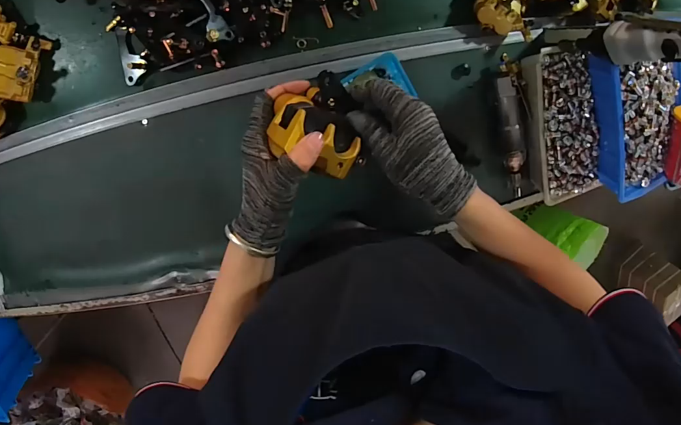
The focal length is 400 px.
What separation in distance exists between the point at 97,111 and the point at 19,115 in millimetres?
142

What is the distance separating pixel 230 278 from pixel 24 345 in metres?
0.976

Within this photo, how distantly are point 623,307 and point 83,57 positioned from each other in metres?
0.684

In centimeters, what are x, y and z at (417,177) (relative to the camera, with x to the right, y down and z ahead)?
(6.6, -2.9, 33.7)

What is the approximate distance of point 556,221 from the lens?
87.1cm

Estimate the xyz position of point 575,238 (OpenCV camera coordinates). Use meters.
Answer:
(0.557, 0.078, 0.829)

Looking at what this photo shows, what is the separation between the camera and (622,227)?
65.92 inches

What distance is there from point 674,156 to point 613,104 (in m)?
0.161

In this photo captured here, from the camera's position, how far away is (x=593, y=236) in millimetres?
812

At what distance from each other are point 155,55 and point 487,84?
48.6 cm

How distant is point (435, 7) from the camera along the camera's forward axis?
0.517 m

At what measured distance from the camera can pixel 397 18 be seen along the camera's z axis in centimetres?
51.1

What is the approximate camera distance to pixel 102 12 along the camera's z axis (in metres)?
0.425

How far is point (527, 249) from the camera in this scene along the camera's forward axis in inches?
13.37

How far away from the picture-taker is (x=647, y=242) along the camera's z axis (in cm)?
159.2

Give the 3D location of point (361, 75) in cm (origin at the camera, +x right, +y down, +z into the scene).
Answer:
(3.0, -18.1, 50.9)

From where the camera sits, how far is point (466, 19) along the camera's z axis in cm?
52.4

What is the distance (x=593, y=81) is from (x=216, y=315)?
1.949ft
